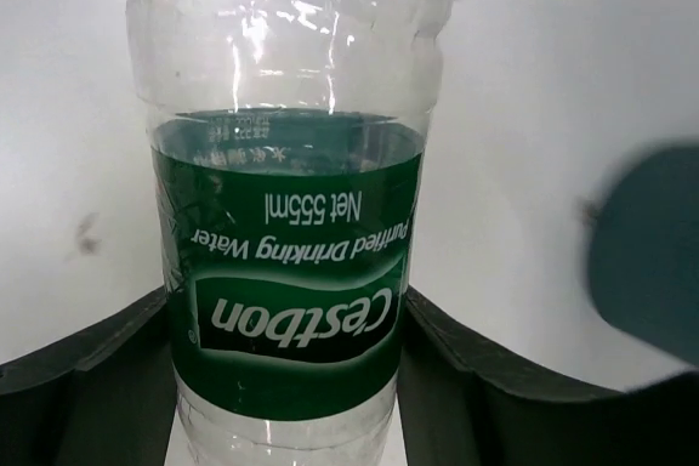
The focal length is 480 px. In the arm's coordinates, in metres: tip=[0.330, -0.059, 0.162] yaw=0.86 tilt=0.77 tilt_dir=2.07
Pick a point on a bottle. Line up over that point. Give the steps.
Bottle: at (279, 337)
Going straight down, the gripper lands at: (288, 290)
Offset right in the image: about -0.016 m
Offset up in the image: about 0.005 m (measured parallel to the ground, though from here the point appears below the landing spot)
Image right, in the arm's axes = (cos(yaw), sin(yaw)) = (cos(0.86), sin(0.86)) = (0.652, 0.758)
Image up, in the arm's axes = (-sin(yaw), cos(yaw)) = (-0.758, 0.652)
Move = offset right * image right + offset up * image up = -0.016 * (0.652, 0.758) + 0.005 * (-0.758, 0.652) = (-0.014, -0.009) m
Goal = tip + move = (0.330, -0.059) + (-0.014, -0.009) = (0.316, -0.068) m
Distance to move = sqrt((-0.014)^2 + (-0.009)^2) = 0.017 m
Already lined up (within 0.02 m)? 0.017 < 0.02, so yes
